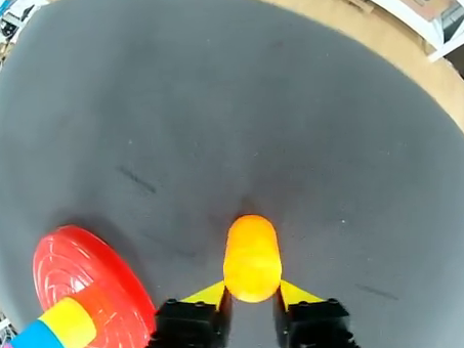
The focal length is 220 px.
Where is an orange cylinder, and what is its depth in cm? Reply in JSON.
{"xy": [253, 262], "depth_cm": 10.9}
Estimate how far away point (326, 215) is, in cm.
15.6
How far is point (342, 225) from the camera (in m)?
0.157
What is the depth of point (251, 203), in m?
0.154
